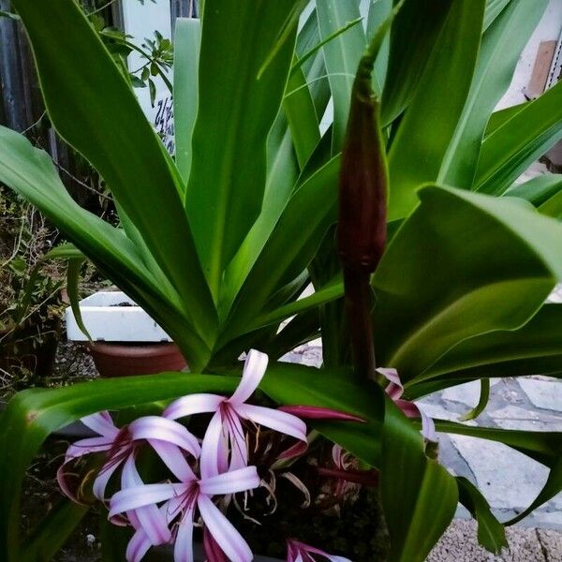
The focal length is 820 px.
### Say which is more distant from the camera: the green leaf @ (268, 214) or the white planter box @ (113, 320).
the white planter box

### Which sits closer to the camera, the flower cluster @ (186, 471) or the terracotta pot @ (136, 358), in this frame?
the flower cluster

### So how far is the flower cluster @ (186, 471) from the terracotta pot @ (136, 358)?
about 105.5 cm

